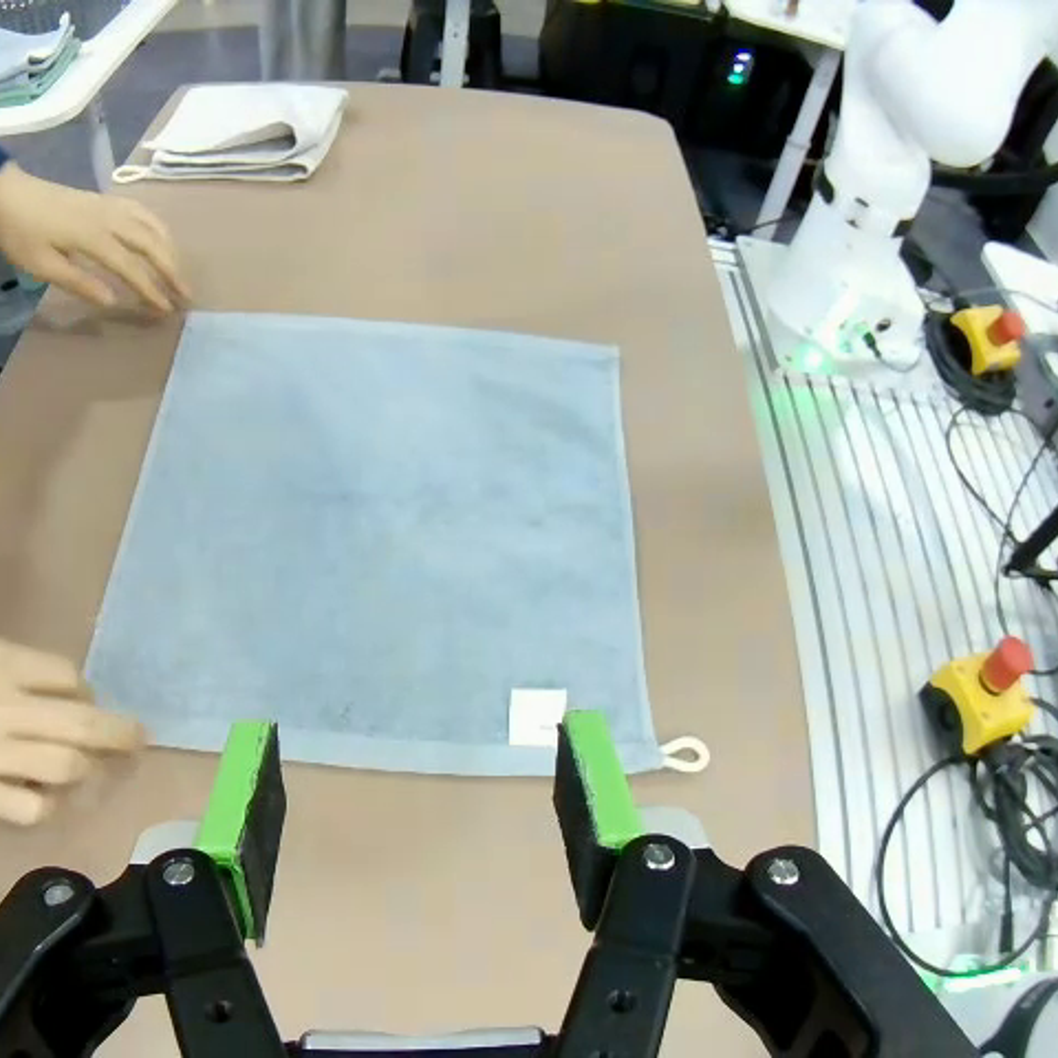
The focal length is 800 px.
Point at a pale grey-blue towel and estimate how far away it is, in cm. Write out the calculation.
Pixel: (380, 532)
Endpoints: (127, 526), (633, 565)
Size in the image = sqrt((633 - 127)**2 + (565 - 526)**2) = 508 px
Physical size ~ 33.1 cm
Depth = focal length * physical size / size in the image = 800 * 33.1 / 508 = 52.1 cm
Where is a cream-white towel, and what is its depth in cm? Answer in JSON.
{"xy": [234, 131], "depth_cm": 73.3}
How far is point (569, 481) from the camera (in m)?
0.54
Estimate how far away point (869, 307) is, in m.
0.77
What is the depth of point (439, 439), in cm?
55.2
